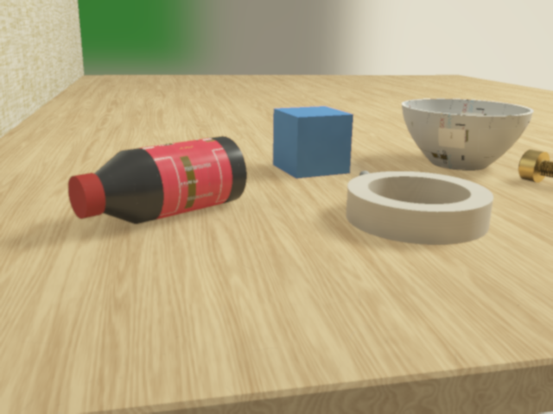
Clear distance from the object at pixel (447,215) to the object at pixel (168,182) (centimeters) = 7.9
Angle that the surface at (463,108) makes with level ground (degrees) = 76
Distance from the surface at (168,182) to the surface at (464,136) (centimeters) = 29.9
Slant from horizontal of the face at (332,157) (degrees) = 90
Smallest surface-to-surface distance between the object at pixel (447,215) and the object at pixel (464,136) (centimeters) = 9.2
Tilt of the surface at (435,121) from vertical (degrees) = 12
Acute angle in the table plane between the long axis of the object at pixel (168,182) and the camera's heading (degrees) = 48
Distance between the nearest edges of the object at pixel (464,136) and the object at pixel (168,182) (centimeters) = 21.1
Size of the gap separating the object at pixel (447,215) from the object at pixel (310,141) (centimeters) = 8.4
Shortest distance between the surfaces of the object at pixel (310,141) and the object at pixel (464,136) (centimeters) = 6.7
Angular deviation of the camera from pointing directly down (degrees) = 72
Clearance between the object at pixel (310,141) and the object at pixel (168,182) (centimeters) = 9.4
